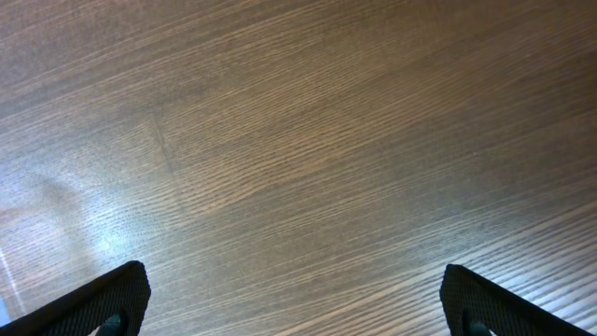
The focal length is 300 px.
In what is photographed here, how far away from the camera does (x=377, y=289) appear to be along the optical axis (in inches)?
10.20

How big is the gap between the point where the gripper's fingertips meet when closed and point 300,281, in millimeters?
178

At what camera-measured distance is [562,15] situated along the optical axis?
0.267 meters

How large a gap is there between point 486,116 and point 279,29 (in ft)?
0.651

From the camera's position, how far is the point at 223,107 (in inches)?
10.52

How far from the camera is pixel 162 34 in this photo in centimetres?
27.1

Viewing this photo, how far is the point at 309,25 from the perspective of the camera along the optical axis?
269 mm

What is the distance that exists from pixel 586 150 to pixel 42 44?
0.493 metres

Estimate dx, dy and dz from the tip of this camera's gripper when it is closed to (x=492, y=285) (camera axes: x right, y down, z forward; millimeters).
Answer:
(50, -5, -19)

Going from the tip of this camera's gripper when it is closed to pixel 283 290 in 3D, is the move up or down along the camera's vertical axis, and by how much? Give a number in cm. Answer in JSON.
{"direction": "down", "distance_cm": 7.2}

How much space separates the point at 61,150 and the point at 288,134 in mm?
204

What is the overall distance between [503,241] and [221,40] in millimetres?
303

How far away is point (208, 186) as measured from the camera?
0.265 metres

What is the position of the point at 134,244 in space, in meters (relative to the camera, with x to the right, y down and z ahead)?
(-0.141, 0.068, 0.264)

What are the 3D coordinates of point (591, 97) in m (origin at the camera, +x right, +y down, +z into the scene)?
(0.260, -0.061, 0.263)

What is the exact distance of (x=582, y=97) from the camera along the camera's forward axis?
0.864 feet

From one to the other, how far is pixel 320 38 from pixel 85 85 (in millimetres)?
215

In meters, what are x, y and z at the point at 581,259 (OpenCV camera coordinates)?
(0.246, 0.079, 0.258)

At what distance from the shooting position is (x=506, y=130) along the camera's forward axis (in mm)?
263

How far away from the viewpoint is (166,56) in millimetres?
270

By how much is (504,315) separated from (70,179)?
1.044 feet

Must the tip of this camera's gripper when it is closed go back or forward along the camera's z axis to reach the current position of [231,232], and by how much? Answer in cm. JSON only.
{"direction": "forward", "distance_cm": 16.8}
